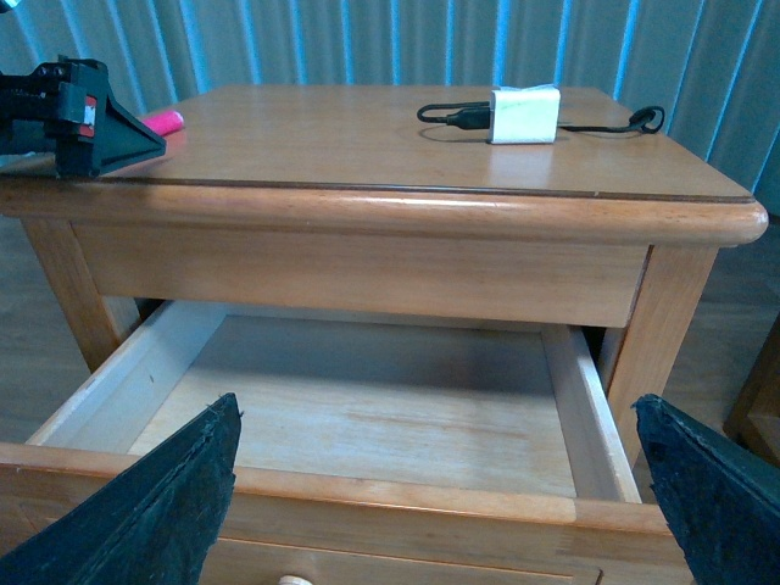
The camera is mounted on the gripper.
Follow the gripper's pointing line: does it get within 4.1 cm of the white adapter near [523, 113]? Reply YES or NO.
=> NO.
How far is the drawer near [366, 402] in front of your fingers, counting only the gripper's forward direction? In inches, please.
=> Approximately 9.7 in.
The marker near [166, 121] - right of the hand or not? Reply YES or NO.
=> NO.
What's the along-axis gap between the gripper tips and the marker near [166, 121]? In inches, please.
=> Approximately 14.1 in.
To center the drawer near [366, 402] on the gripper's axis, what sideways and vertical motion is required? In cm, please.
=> Left: 3.0 cm, then down: 22.3 cm.
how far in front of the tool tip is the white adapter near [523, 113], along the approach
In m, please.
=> Approximately 0.300 m.
